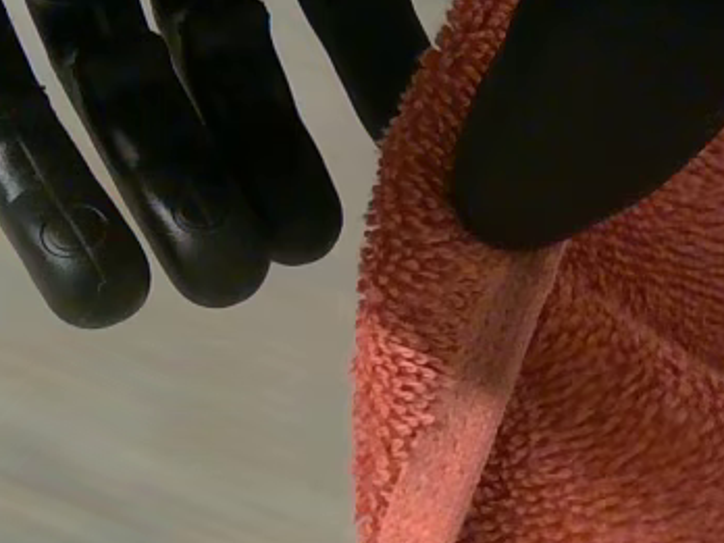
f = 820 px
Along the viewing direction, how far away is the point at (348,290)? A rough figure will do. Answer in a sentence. Relative to the camera, the point at (348,290) sits at a depth of 0.62 metres.
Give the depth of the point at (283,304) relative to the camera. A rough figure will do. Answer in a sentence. In this image, the depth of the point at (283,304) is roughly 0.61 metres.
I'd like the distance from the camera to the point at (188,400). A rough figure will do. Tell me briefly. The point at (188,400) sits 0.59 metres from the camera.
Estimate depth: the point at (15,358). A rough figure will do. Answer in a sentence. By my estimate, the point at (15,358) is 0.57 metres from the camera.
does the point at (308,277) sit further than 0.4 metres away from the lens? yes
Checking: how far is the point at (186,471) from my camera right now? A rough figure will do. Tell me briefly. The point at (186,471) is at a depth of 0.60 metres.
